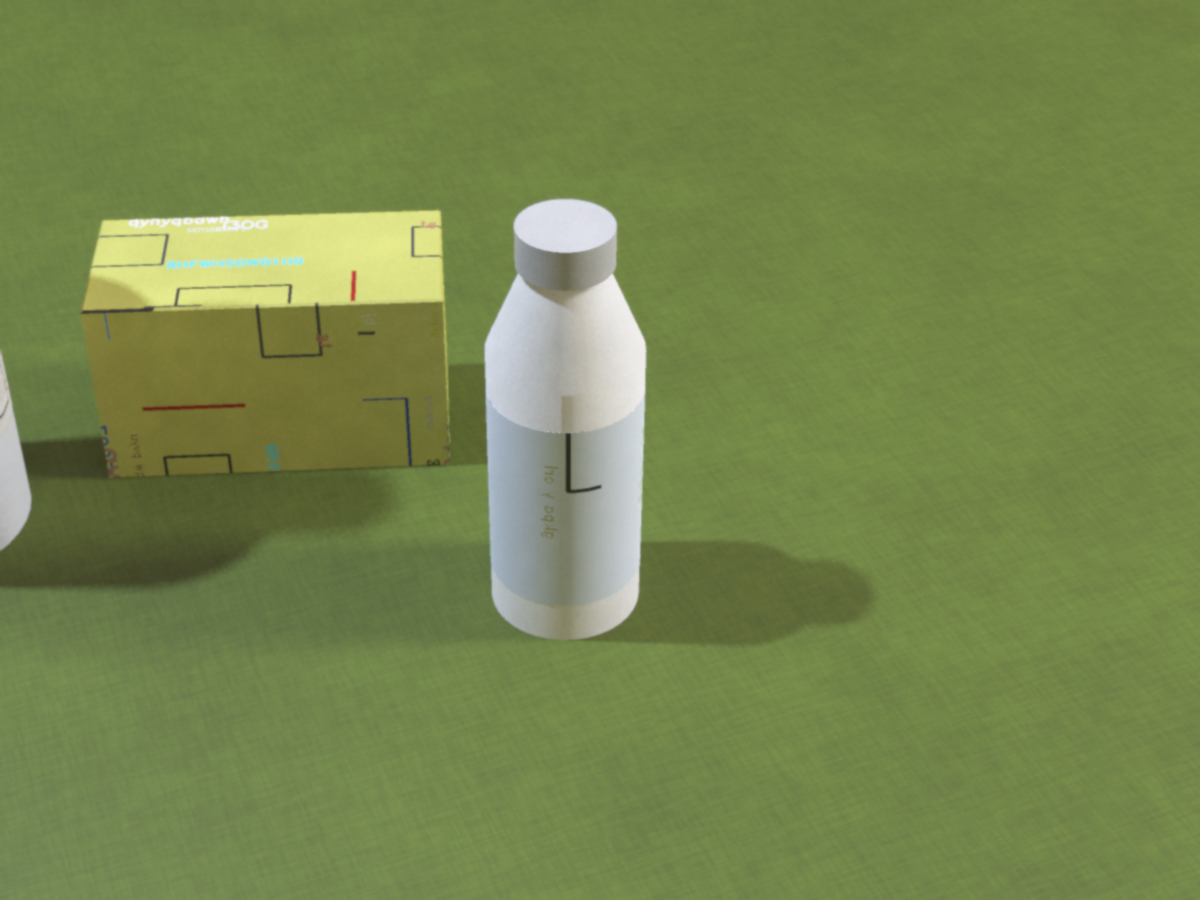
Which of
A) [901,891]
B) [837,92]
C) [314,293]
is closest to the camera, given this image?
[901,891]

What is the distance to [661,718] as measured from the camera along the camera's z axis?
2.019ft

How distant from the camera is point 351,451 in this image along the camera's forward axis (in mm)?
708

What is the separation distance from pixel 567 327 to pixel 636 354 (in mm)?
27

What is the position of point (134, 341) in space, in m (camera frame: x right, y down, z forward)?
(-0.159, -0.037, 0.673)

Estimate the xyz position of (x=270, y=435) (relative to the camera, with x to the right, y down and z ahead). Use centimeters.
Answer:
(-11.7, -0.5, 70.1)

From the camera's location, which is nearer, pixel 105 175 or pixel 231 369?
pixel 231 369

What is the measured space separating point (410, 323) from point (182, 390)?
84 mm

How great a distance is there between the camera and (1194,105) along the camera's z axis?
944 millimetres

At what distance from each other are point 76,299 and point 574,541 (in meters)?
0.288

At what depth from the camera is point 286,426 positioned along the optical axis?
69.9 centimetres

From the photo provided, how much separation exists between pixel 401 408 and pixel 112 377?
0.100m

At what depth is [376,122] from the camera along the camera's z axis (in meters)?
0.921

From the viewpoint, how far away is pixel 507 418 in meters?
0.597

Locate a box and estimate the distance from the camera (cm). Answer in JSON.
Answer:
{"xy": [269, 343], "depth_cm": 67.7}

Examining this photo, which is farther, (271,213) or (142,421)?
(271,213)

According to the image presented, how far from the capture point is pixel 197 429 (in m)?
0.697

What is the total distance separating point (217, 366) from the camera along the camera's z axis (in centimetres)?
68.1
